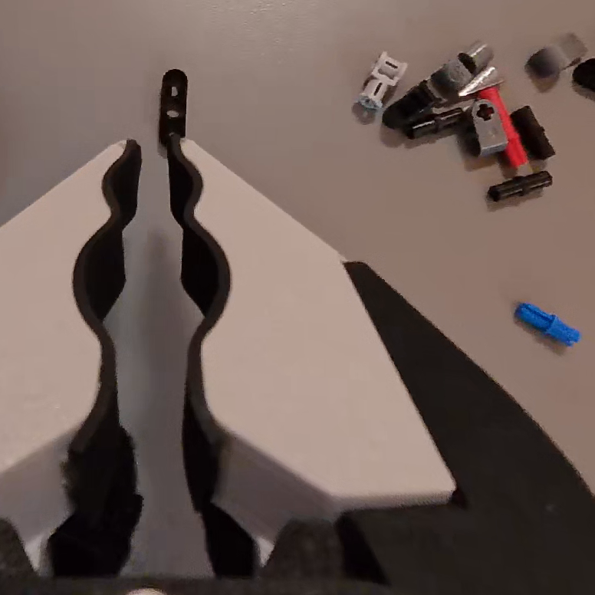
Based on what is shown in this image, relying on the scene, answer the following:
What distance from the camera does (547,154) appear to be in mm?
191

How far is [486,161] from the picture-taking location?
19.3 centimetres

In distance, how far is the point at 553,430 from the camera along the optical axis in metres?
0.20

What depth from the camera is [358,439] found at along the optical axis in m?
0.08

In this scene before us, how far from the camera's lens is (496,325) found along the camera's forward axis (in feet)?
0.64

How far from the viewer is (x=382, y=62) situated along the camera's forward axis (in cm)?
17.9

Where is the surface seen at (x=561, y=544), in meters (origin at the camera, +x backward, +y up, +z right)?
(-0.071, -0.023, 0.024)

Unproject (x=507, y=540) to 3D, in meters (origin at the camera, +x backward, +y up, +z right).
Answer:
(-0.070, -0.022, 0.019)

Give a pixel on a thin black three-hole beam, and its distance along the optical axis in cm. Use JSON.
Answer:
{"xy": [173, 100], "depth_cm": 17.0}

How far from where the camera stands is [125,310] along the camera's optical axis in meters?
0.17

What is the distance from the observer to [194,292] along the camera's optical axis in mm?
111
